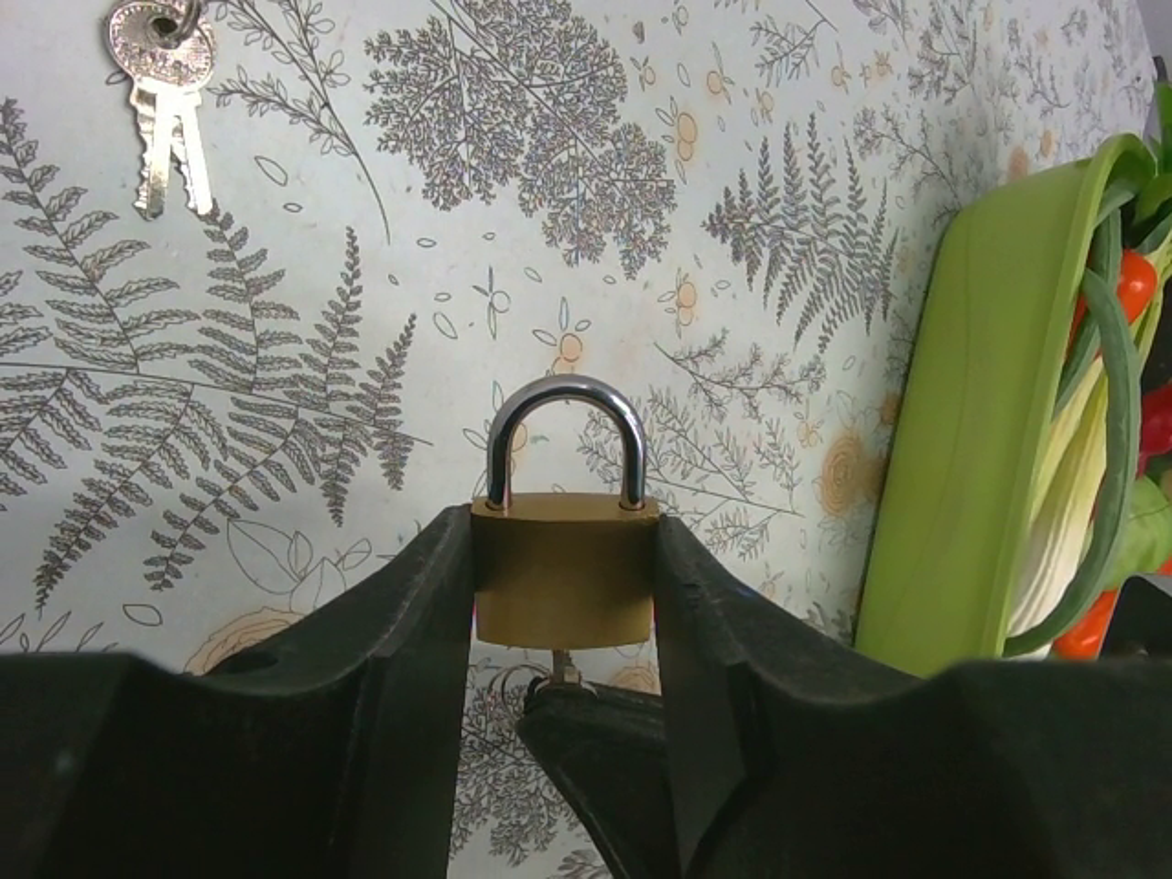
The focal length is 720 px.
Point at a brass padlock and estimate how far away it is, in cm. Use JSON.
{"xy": [563, 563], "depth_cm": 14.0}
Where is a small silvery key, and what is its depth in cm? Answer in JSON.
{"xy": [160, 41], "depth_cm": 15.1}
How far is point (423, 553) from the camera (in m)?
0.119
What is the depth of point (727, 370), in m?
0.295
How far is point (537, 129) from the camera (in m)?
0.219
